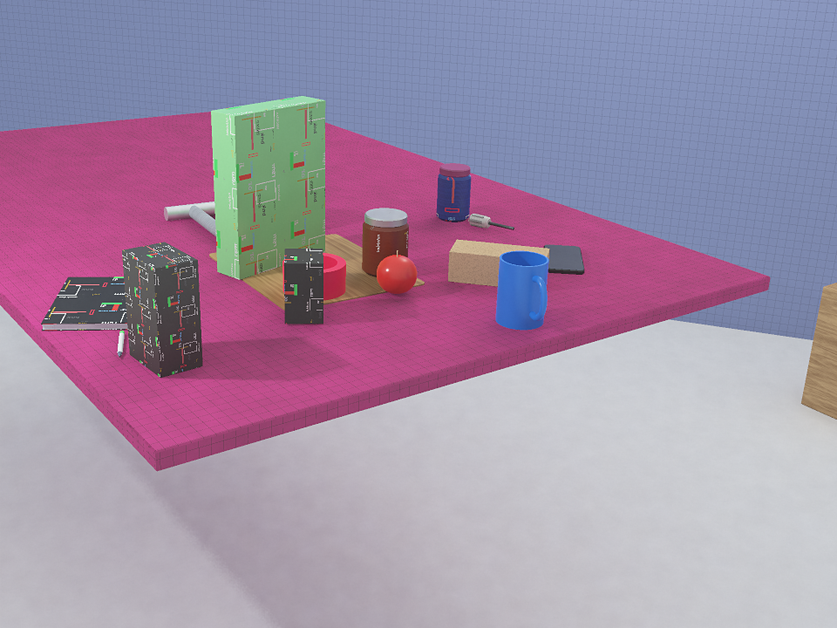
- Between the spot at [415, 442] and the phone at [565, 260], which is nearer the lens?
- The phone at [565, 260].
- Between the jar at [453, 192] and the box at [268, 182], which is nearer the lens?
- The box.
- Between the spot at [479, 4] and the spot at [2, 277], which is nearer the lens?
- The spot at [2, 277].
- Between the spot at [364, 249] and the spot at [667, 444], which is nearer the lens?
- The spot at [364, 249].
- Between the spot at [327, 193] and the spot at [619, 208], which is nearer the lens?
- The spot at [327, 193].
- What's the spatial distance between the box at [268, 182] and the spot at [479, 4]? I need it in feet.
- I'd say 7.7 ft.
- how far away is the jar at [453, 192] from the spot at [667, 444]
I need it in feet.
- roughly 4.5 ft
